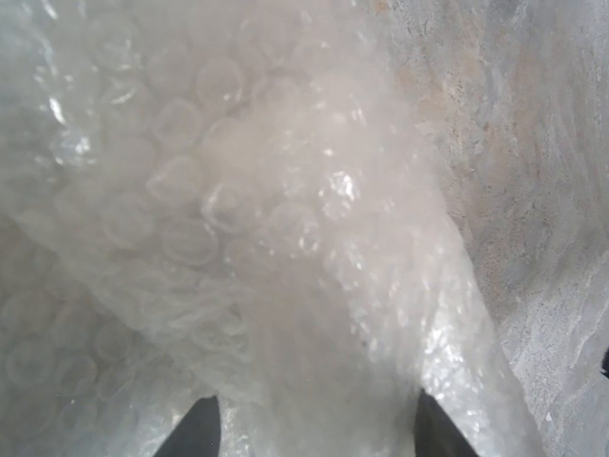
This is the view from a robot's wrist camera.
Along the gripper's pointing direction, would the bubble wrap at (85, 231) lie beyond a 4.4 centimeters advance? Write 1 for yes and 0 for no.

0

Operator question: is the bubble wrap on the right of the gripper? Write 1 for yes and 0 for no.

0

up or down in the cam view to aim at the bubble wrap

Head up to aim at the bubble wrap.

